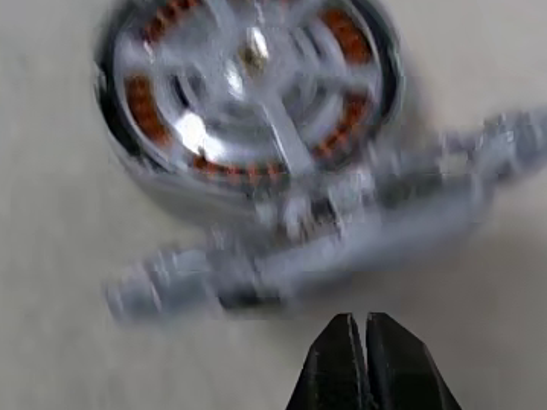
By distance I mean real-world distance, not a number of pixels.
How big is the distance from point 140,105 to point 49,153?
0.03 meters

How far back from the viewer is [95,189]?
5.65 inches

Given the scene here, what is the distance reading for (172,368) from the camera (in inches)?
4.96

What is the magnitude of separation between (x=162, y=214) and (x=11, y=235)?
1.34 inches

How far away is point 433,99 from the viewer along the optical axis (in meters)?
0.15

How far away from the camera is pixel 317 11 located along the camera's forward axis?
0.470ft

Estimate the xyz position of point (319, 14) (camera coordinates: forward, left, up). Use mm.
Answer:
(143, -11, 44)

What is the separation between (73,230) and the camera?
5.47 inches

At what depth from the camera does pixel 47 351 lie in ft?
0.42

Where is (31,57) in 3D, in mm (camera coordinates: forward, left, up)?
(157, 61, 37)

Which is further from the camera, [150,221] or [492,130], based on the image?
[150,221]

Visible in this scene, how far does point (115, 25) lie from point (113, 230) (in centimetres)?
4.7

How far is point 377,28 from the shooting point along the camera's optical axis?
0.14 meters

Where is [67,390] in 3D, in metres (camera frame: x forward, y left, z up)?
(0.124, 0.043, -0.039)

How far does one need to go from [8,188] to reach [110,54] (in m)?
0.04

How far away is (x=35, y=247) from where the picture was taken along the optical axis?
13.7 cm

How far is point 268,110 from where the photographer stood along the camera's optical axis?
0.13m

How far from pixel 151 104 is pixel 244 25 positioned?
2.9 cm

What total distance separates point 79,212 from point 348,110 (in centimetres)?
6.6
